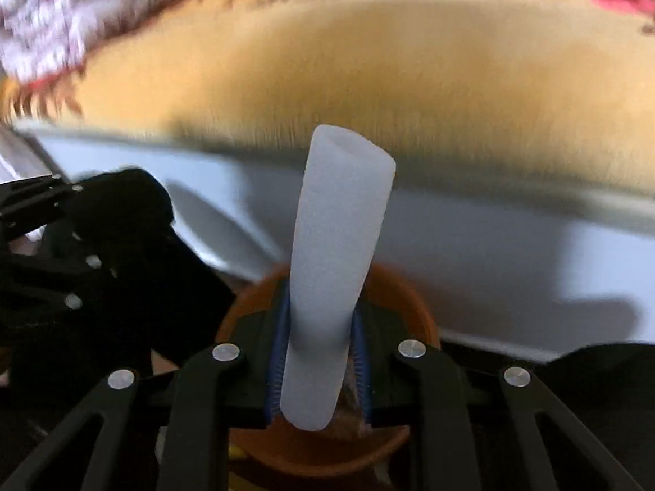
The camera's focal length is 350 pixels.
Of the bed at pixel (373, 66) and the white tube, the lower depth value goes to the white tube.
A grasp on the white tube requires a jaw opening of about 2 cm.
